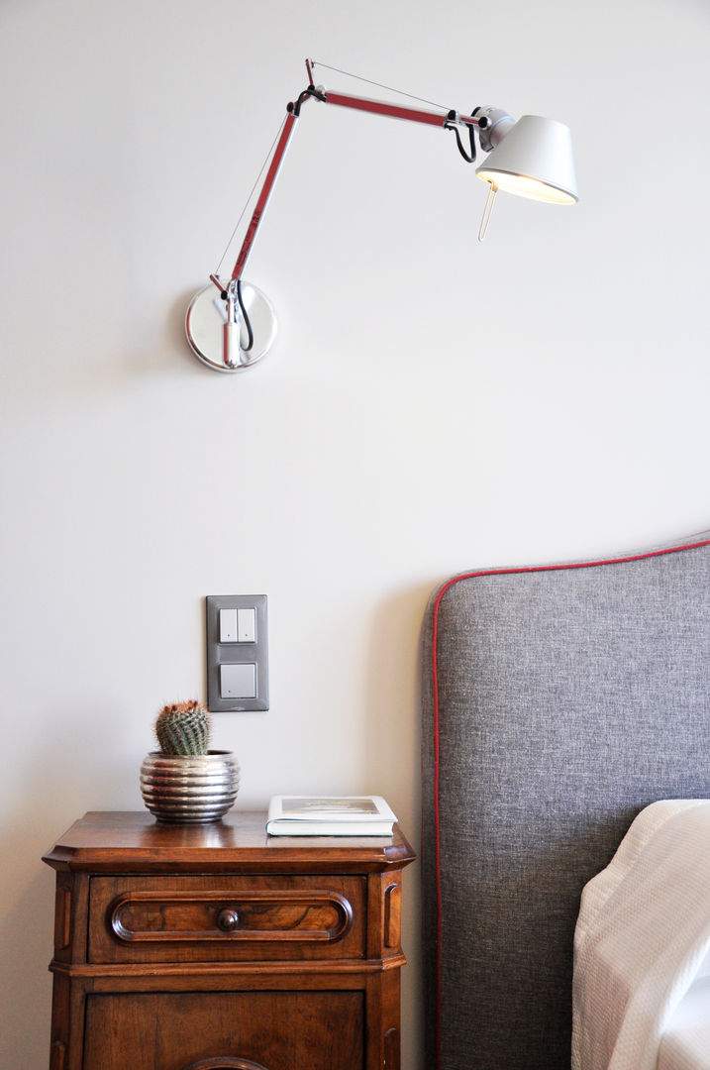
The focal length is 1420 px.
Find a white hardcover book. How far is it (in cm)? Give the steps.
Pixel: (330, 815)
Edges: (268, 815), (396, 817)
Span in the image = √((396 - 268)² + (817 - 815)²) = 128 px
True span ≈ 15.1 cm
Distance from the camera = focal length × true span / span in the image = 1420 × 15.1 / 128 = 167.5 cm
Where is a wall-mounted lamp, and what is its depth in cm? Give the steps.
Pixel: (506, 165)
Edges: (185, 320), (554, 121)
Span in the image = √((554 - 185)² + (320 - 121)²) = 419 px
True span ≈ 50.5 cm
Distance from the camera = focal length × true span / span in the image = 1420 × 50.5 / 419 = 171.1 cm
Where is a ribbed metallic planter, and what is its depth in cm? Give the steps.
Pixel: (189, 786)
Edges: (140, 789), (239, 784)
Span in the image = √((239 - 140)² + (789 - 784)²) = 99 px
True span ≈ 12.0 cm
Distance from the camera = focal length × true span / span in the image = 1420 × 12.0 / 99 = 172.1 cm
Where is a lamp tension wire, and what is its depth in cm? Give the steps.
Pixel: (251, 195)
Edges: (215, 274), (285, 116)
Span in the image = √((285 - 215)² + (274 - 116)²) = 173 px
True span ≈ 23.7 cm
Distance from the camera = focal length × true span / span in the image = 1420 × 23.7 / 173 = 194.5 cm
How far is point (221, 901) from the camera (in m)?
1.604
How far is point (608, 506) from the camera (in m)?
1.950
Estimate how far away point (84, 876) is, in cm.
159.7
